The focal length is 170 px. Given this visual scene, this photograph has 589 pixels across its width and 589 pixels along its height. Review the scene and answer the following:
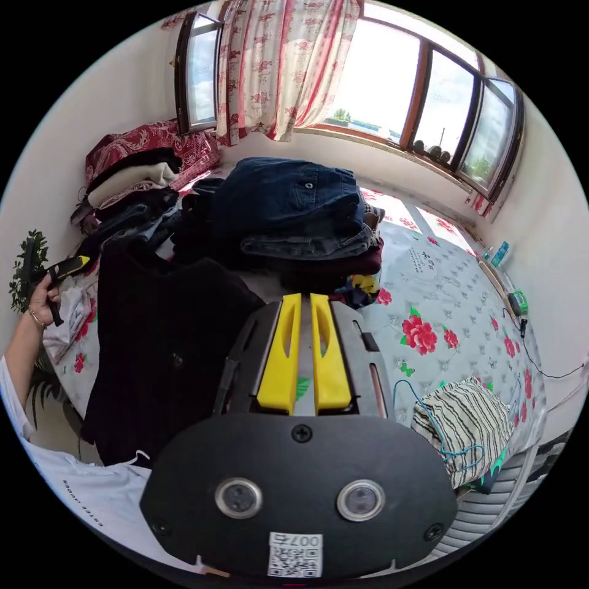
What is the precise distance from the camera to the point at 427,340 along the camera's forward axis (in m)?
0.491

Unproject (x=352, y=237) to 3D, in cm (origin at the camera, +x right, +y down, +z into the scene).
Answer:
(13.5, -14.4, 37.7)

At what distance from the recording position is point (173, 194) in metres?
0.588

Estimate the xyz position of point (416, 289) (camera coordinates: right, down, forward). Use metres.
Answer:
(0.512, -0.039, 0.621)

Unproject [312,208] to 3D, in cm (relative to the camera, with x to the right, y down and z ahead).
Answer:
(4.0, -20.4, 35.8)

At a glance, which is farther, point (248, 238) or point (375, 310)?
point (375, 310)

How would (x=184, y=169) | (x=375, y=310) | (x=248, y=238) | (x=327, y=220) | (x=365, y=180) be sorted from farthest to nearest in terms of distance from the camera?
(x=365, y=180), (x=184, y=169), (x=375, y=310), (x=248, y=238), (x=327, y=220)

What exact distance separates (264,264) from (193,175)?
58.47 inches

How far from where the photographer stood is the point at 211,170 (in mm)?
1320

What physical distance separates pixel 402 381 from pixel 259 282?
21.62 inches

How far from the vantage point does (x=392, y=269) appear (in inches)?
26.59

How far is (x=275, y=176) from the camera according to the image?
1.272 ft

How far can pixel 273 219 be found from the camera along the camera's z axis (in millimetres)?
361

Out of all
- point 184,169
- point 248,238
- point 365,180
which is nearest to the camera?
point 248,238

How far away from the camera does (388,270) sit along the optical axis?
2.193ft

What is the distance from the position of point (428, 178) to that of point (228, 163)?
82.09 inches

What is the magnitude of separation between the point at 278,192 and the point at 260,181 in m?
0.061

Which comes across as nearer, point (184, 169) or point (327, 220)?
point (327, 220)

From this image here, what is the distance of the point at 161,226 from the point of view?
584mm

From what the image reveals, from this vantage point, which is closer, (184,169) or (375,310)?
(375,310)

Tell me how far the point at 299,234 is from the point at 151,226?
2.057 ft

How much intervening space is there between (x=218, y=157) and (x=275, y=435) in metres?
2.133

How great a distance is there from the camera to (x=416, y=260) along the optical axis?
2.422ft
